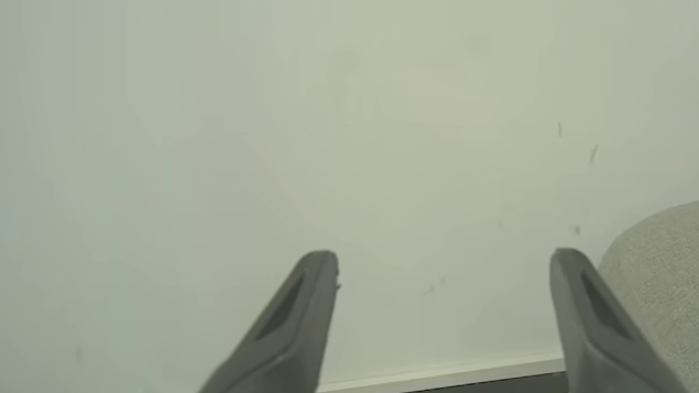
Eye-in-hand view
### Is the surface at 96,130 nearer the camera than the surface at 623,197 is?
No.

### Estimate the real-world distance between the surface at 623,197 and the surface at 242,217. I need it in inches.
18.5

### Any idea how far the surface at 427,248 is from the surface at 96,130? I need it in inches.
16.9

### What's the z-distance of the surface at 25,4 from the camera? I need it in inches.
27.5

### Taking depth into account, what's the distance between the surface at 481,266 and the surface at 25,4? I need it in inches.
23.7

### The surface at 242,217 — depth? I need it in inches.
28.6

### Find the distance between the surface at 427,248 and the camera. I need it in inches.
26.4

